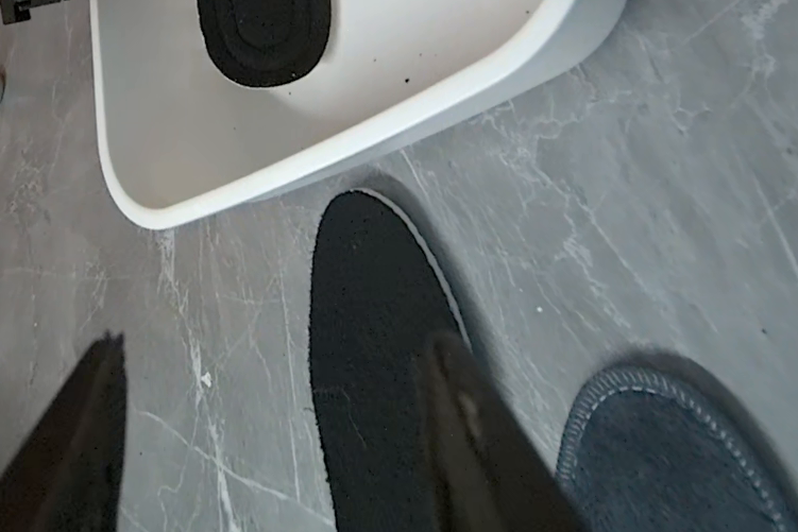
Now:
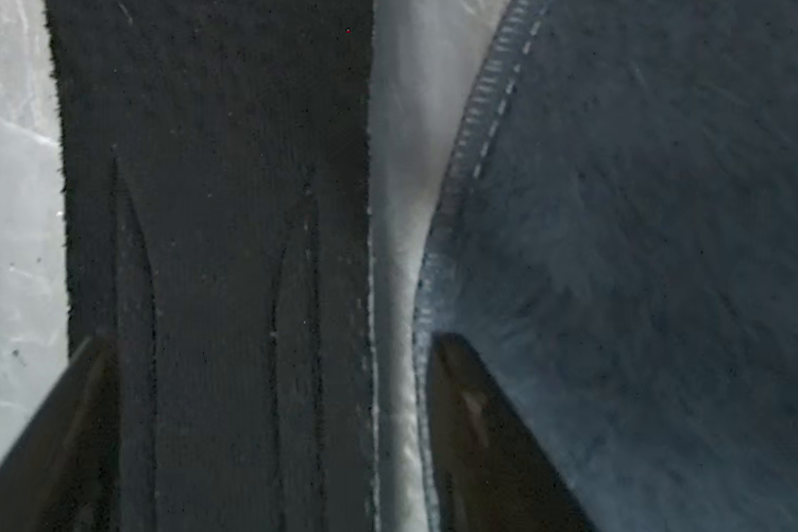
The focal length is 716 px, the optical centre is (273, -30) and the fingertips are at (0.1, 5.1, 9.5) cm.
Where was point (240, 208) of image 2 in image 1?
out of view
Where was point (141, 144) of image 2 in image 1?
[380, 530]
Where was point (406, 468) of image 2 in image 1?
out of view
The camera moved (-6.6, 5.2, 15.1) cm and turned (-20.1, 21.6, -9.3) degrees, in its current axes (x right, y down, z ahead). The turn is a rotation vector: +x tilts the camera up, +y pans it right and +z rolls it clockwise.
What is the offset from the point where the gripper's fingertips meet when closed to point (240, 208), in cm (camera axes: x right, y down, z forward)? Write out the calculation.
Match in image 1: out of view, so can't triangulate
Depth by eye ≈ 14.8 cm
Right of the camera ≈ -0.7 cm
Down from the camera ≈ 4.6 cm
From the fingertips = (right, down, depth) - fingertips = (-0.7, 4.6, 14.8) - (0.1, 5.1, 9.5) = (-0.8, -0.5, 5.3) cm
Would the fingertips close on that exact spot? no
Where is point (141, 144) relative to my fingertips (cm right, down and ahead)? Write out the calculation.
Match in image 1: (380, 530)
Lens distortion: small, but non-square pixels can throw off triangulation
Depth by eye ≈ 15.6 cm
Right of the camera ≈ -2.9 cm
Down from the camera ≈ 3.6 cm
From the fingertips = (right, down, depth) - fingertips = (-2.9, 3.6, 15.6) - (0.1, 5.1, 9.5) = (-3.0, -1.5, 6.1) cm
Would the fingertips close on that exact spot? no
